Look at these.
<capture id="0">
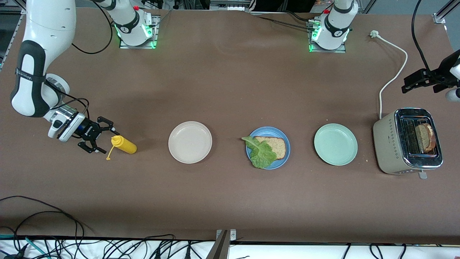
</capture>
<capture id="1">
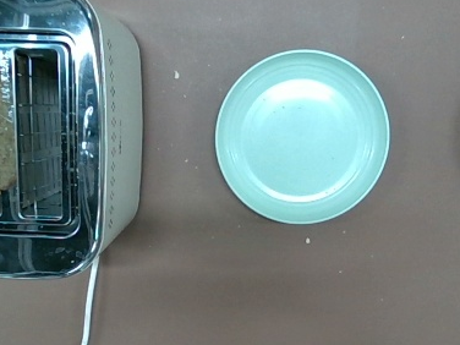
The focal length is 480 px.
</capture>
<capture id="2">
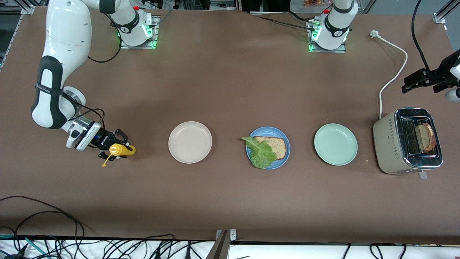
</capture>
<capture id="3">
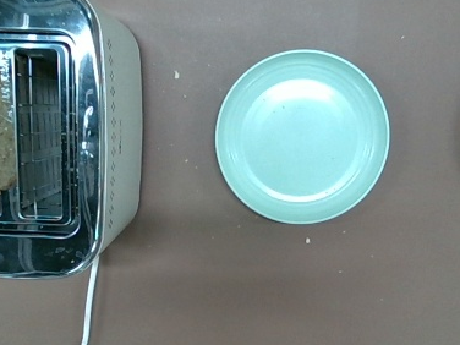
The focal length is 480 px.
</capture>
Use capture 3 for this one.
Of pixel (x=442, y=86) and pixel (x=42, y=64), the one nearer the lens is pixel (x=42, y=64).
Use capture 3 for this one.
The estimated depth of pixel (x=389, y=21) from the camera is 550 mm.
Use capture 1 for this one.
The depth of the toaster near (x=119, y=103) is 445 mm.
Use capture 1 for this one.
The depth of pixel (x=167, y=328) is 602 mm.
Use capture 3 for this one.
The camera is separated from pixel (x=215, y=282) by 594 mm.
